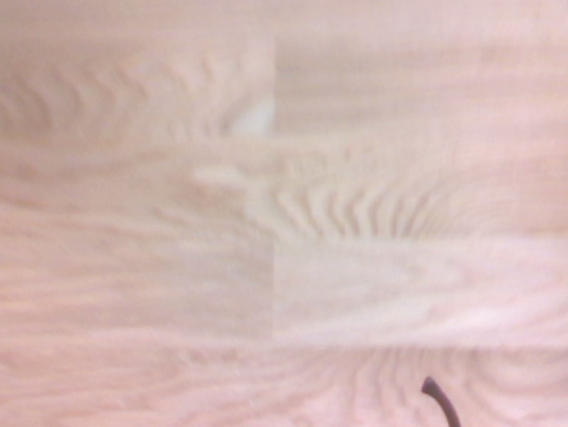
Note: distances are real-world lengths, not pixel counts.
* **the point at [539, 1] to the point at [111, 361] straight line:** 26cm
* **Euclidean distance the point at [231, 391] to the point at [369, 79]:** 15cm
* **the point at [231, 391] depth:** 34cm
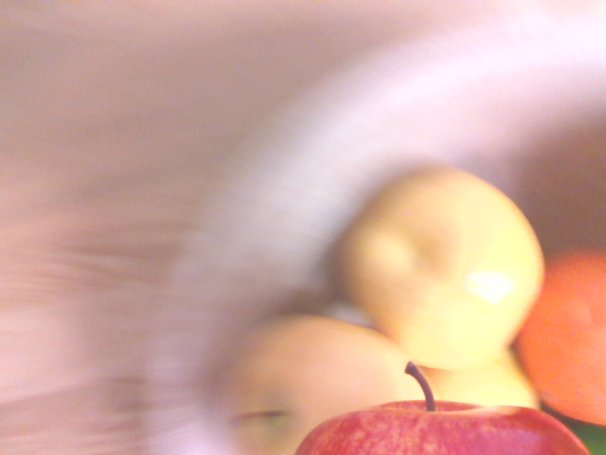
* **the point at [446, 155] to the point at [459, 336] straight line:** 9cm
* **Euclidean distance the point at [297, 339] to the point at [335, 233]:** 6cm
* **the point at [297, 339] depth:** 24cm
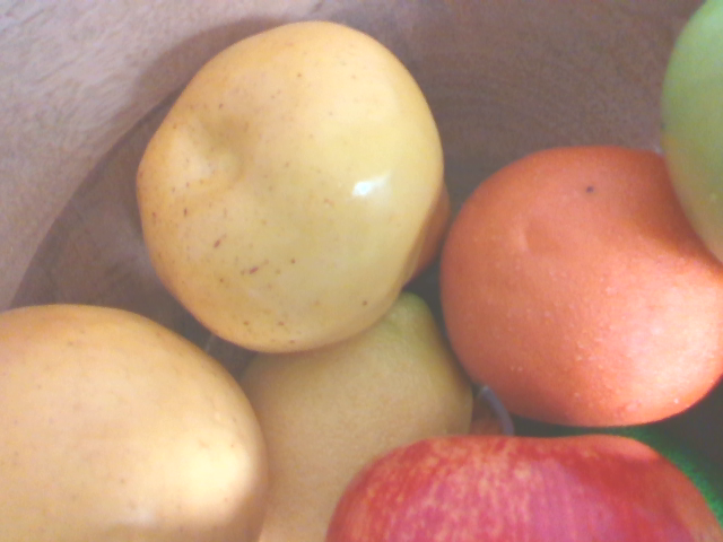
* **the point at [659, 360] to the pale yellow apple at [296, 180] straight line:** 8cm
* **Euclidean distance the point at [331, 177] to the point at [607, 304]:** 6cm
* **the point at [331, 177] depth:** 13cm
